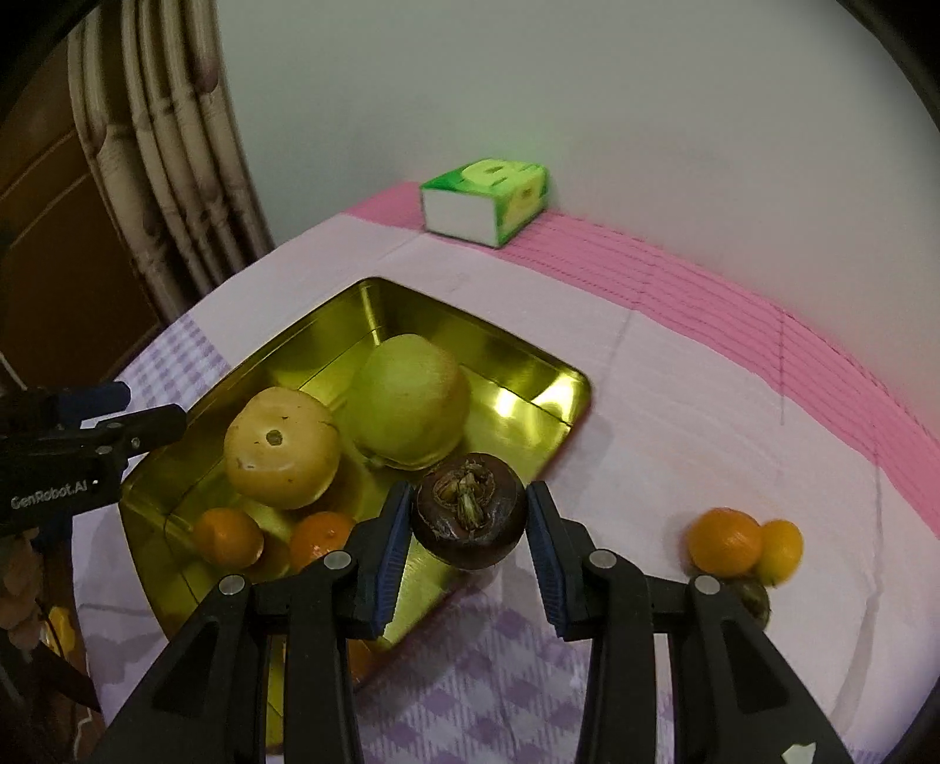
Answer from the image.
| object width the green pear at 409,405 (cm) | 6.2 |
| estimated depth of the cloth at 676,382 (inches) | 9.1 |
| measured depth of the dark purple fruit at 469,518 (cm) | 10.1 |
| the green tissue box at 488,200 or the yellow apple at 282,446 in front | yellow apple |
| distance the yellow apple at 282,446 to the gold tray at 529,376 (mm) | 139 |
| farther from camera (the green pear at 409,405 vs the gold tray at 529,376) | gold tray |
